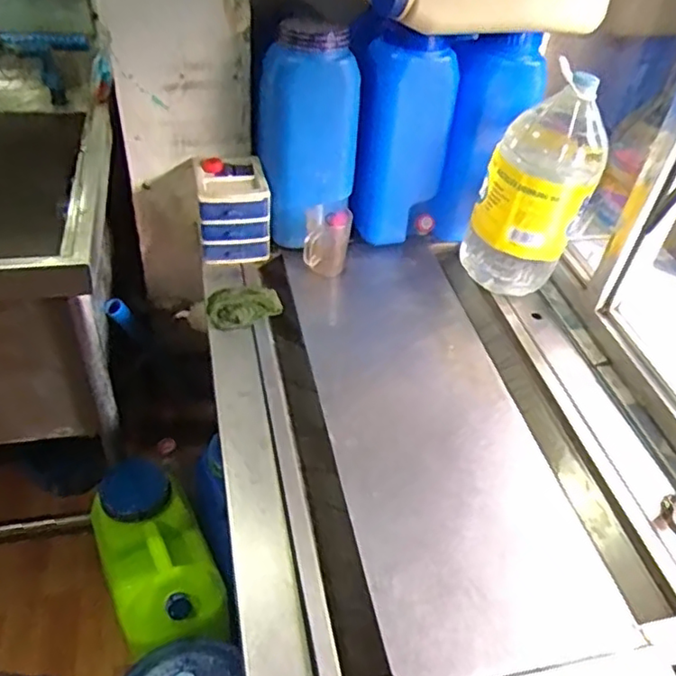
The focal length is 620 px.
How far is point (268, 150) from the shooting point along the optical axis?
119.1 cm

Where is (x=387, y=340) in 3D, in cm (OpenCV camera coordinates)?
(9.1, 0.4, 114.4)

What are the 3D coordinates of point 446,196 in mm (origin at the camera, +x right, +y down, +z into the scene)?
(221, -289, 1267)

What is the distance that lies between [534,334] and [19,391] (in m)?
0.929

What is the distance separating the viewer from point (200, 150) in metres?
1.227

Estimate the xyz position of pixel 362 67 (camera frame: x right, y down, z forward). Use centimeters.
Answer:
(4.3, -47.4, 109.2)

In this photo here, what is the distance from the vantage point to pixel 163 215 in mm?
1323

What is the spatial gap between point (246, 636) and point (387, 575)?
0.617ft

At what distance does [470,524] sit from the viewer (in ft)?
2.821

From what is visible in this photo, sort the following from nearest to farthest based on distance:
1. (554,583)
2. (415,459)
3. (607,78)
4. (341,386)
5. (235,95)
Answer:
(554,583), (415,459), (341,386), (235,95), (607,78)

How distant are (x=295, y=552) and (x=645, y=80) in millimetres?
1348

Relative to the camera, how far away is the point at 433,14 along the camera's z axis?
1.017m

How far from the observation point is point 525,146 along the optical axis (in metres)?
1.090

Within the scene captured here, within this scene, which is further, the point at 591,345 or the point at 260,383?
the point at 591,345

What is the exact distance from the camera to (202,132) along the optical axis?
3.963ft

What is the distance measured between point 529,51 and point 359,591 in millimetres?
961

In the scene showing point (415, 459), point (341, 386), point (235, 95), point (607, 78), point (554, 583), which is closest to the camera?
point (554, 583)

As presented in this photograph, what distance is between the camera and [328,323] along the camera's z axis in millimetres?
1196

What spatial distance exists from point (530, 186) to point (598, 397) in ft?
1.288

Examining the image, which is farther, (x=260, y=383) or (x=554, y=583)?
(x=260, y=383)

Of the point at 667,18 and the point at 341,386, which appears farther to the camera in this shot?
the point at 667,18

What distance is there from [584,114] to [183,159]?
0.741m

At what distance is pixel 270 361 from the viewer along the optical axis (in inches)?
42.37
